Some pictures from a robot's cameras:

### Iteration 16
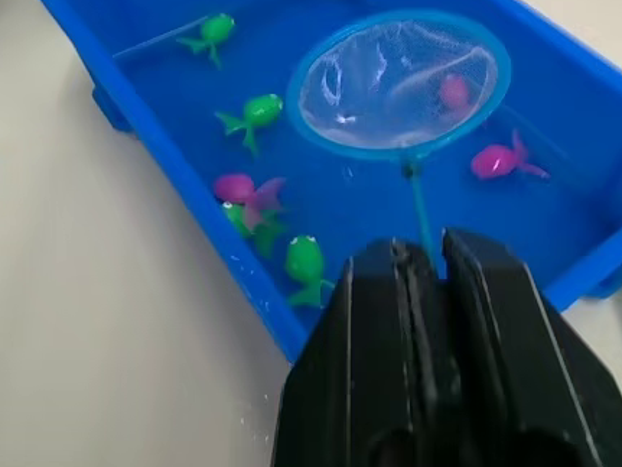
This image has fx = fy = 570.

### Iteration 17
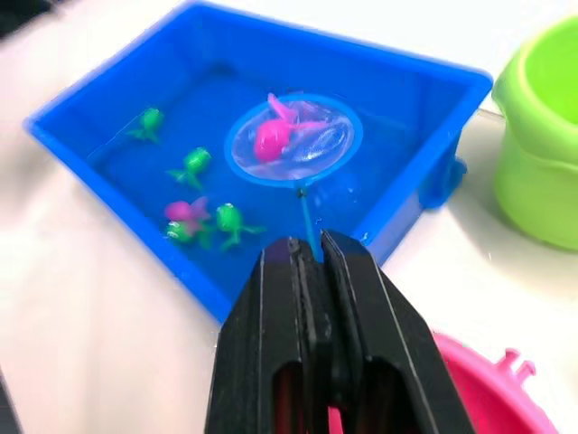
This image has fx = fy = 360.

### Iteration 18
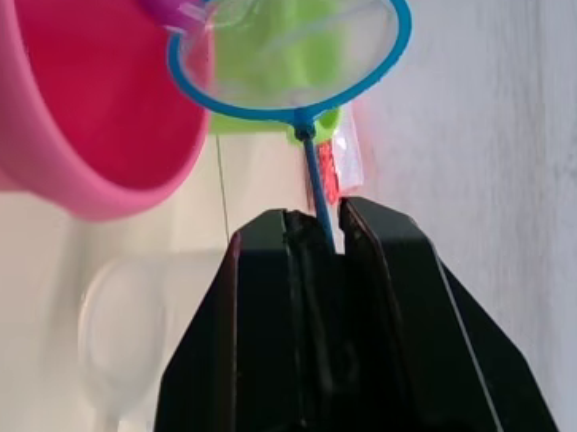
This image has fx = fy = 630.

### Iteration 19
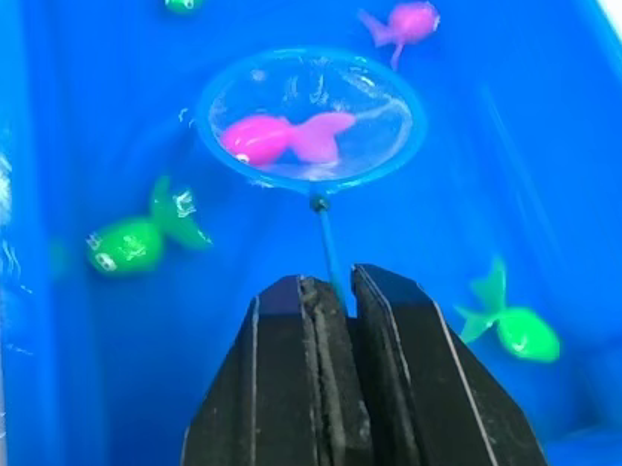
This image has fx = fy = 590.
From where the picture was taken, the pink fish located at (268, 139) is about 0.187m away.
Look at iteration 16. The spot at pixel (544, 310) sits 0.065m from the camera.
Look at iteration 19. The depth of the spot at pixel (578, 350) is 0.210m.
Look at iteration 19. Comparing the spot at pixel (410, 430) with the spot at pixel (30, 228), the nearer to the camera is the spot at pixel (410, 430).
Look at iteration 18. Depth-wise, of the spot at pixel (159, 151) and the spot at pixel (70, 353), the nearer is the spot at pixel (159, 151).
